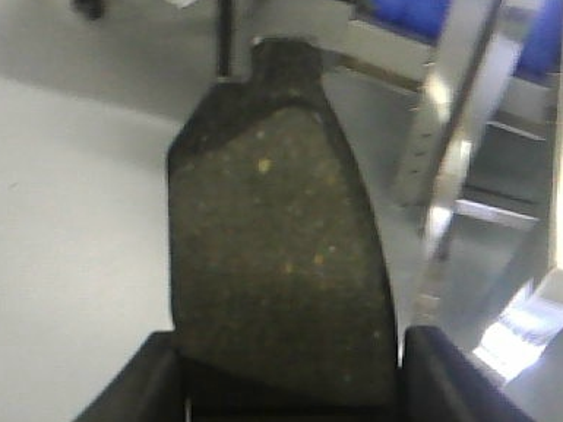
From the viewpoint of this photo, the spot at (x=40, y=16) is 152 centimeters away.
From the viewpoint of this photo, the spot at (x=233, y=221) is 11 centimeters away.
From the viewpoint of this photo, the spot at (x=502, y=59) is 73 centimeters away.
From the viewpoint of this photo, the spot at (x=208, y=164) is 10 centimeters away.
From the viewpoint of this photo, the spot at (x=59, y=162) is 134 centimeters away.
